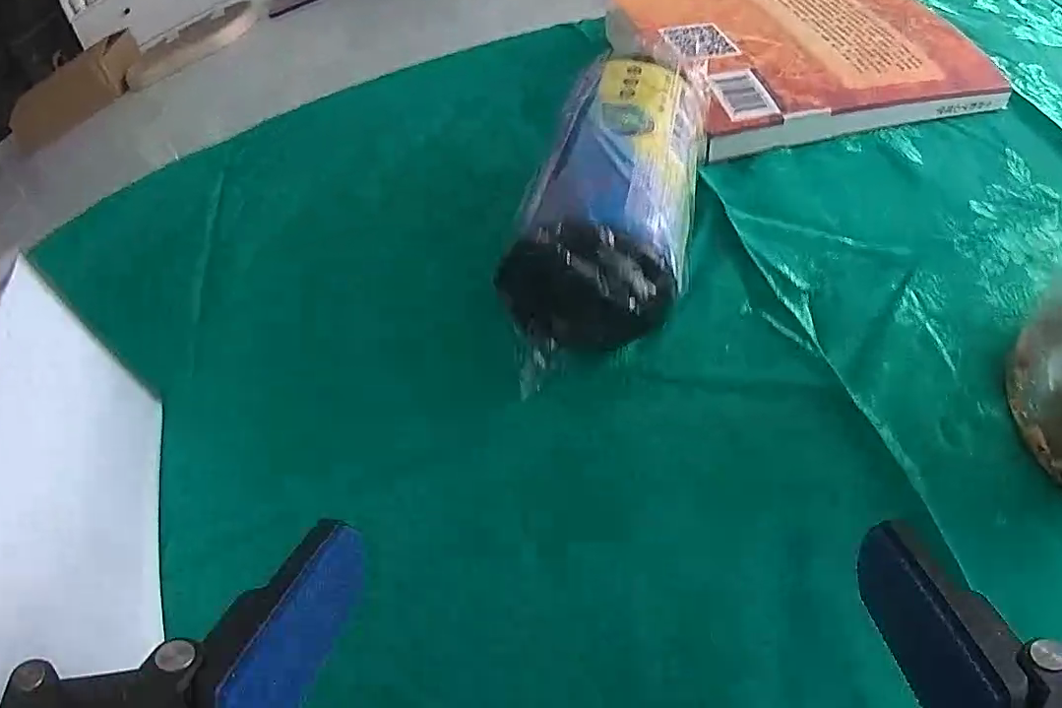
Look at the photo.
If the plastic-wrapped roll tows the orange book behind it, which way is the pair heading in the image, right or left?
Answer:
left
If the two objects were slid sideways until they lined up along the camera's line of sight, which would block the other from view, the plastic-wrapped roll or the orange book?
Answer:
the plastic-wrapped roll
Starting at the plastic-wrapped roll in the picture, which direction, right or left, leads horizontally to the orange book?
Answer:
right
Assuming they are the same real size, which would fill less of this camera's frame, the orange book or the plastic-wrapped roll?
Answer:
the orange book
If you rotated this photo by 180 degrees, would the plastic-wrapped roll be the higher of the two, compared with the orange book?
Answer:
yes
